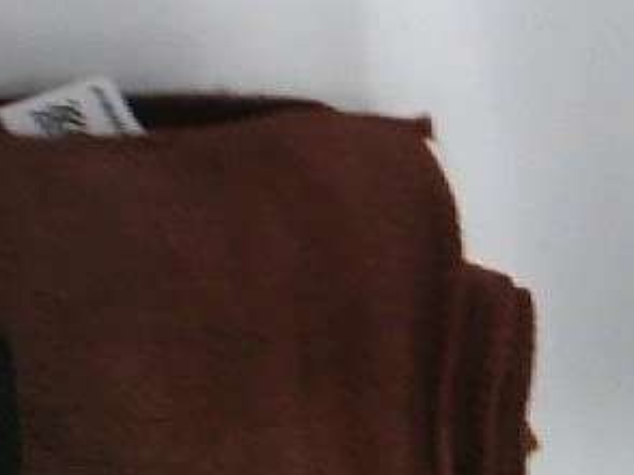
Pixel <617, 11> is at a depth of 31 cm.
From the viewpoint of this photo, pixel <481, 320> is 25 cm away.
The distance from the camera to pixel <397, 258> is 24 cm.
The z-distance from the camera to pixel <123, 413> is 21 cm.
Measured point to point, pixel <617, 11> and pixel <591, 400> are 11 cm apart.
